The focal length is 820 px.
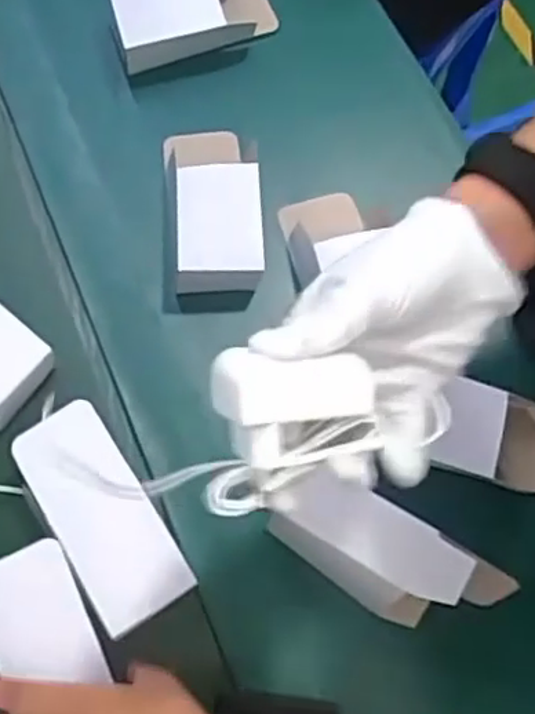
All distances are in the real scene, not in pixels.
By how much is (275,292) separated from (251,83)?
18.8 centimetres

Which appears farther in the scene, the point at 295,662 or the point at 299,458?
the point at 295,662

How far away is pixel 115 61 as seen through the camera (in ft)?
2.339

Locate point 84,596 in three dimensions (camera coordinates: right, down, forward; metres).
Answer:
(-0.116, 0.150, 0.519)

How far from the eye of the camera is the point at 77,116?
26.82 inches

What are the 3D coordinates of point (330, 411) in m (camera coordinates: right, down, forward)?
(0.024, 0.021, 0.330)

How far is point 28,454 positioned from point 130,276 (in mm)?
171

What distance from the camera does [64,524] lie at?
53.0 centimetres

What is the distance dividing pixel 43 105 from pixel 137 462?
0.326 m

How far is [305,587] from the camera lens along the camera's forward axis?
0.578 meters

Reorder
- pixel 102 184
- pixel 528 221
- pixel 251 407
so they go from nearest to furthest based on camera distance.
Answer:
pixel 251 407 < pixel 528 221 < pixel 102 184

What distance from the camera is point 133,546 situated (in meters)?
0.530

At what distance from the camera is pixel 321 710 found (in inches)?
17.71

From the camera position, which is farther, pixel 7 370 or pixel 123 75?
pixel 123 75

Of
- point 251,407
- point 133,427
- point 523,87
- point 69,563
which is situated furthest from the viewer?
point 523,87

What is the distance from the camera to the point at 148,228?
661mm

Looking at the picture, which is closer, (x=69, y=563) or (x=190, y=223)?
(x=69, y=563)

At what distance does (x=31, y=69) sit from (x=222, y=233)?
0.857ft

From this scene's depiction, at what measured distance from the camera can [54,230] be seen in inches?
25.13

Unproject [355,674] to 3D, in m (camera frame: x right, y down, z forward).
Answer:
(0.055, 0.206, 0.565)

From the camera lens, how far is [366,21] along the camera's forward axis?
0.713m

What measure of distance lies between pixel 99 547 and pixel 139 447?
86mm

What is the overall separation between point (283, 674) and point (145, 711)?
0.127 metres
